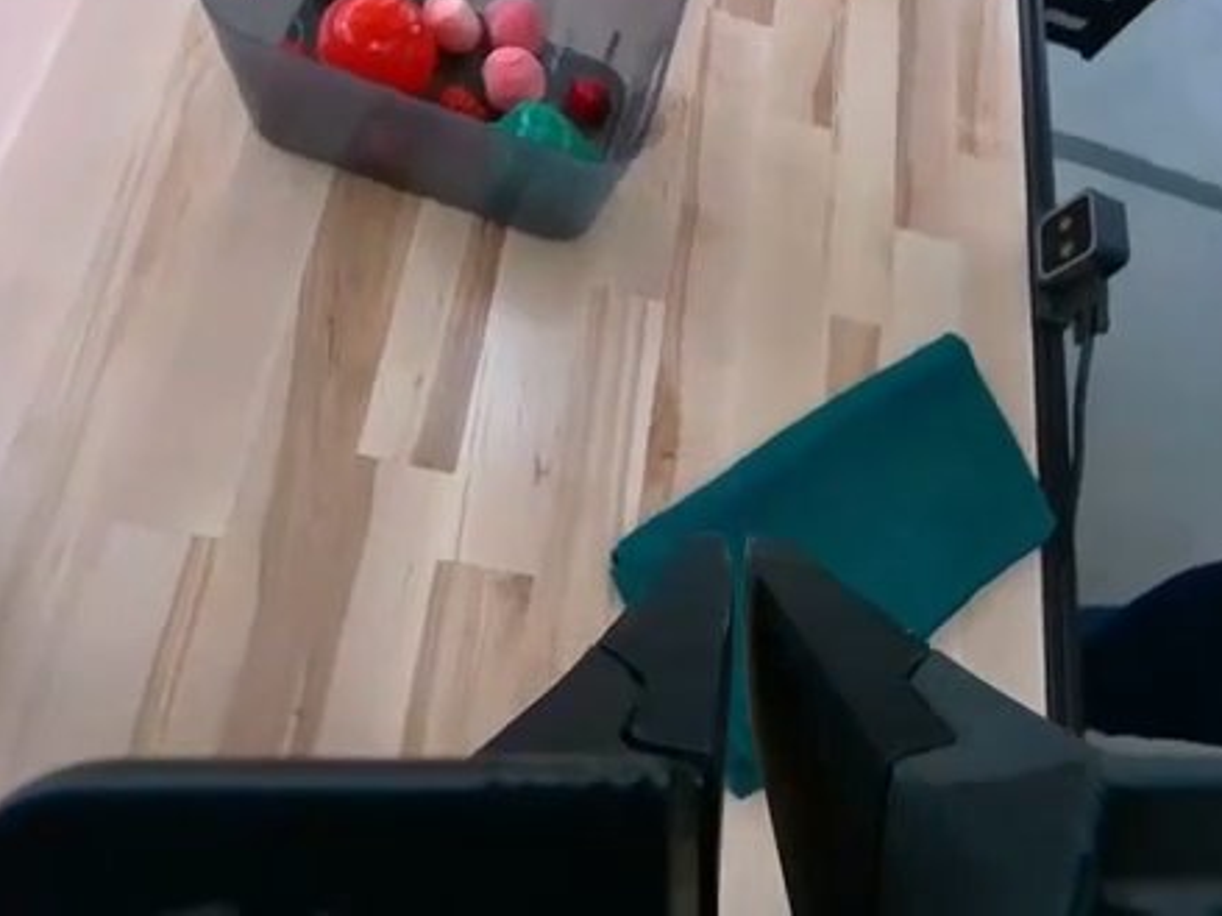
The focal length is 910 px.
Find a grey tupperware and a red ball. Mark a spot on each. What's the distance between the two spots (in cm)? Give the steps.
Grey tupperware: pixel (324, 112), depth: about 40.2 cm
Red ball: pixel (374, 40), depth: about 42.5 cm
Difference across the image: about 4.5 cm
Depth difference = 42.5 - 40.2 = 2.3 cm
Total distance = sqrt(difference across the image^2 + depth difference^2) = sqrt(4.5^2 + 2.3^2) = 5.1 cm
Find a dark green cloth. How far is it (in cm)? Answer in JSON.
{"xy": [894, 485], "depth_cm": 46.9}
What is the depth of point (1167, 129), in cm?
203.8
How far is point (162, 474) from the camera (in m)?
0.376
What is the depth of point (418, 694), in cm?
37.8
